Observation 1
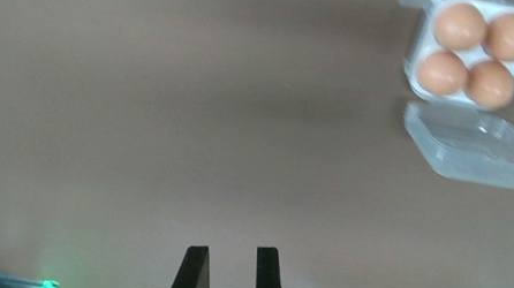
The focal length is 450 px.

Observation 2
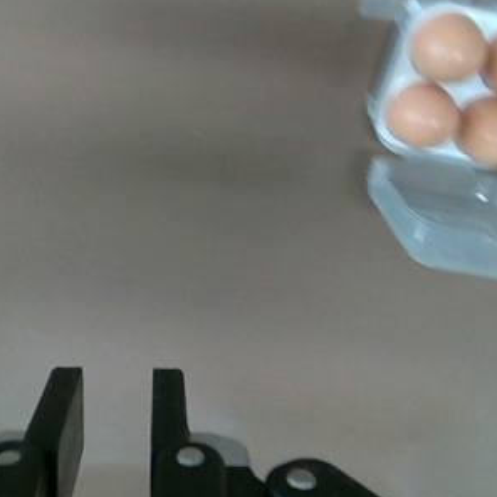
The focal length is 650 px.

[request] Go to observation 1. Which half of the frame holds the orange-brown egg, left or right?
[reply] Right
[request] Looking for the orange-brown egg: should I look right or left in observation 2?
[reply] Right
